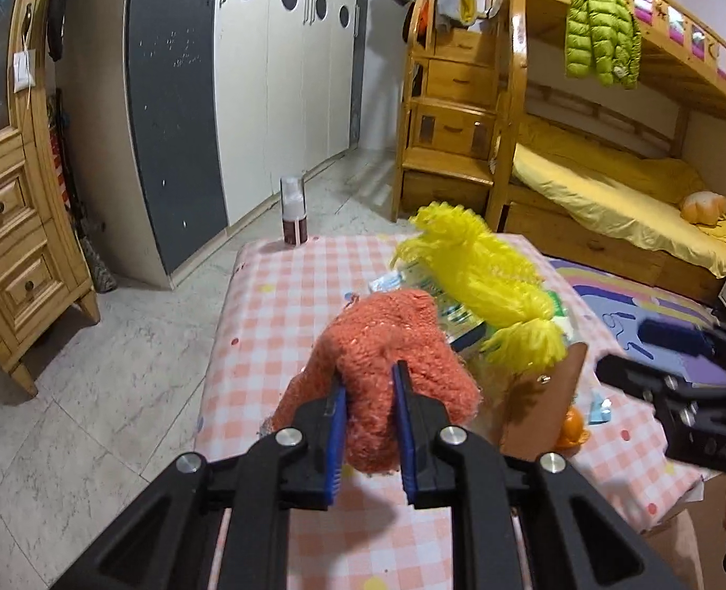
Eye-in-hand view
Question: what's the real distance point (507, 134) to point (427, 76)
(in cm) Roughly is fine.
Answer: 86

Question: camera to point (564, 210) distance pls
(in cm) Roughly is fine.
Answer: 118

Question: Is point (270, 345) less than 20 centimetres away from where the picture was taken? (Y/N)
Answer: N.

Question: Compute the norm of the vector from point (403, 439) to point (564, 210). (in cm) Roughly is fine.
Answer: 145

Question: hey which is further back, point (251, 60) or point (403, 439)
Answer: point (251, 60)

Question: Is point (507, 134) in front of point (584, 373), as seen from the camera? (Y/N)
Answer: N.

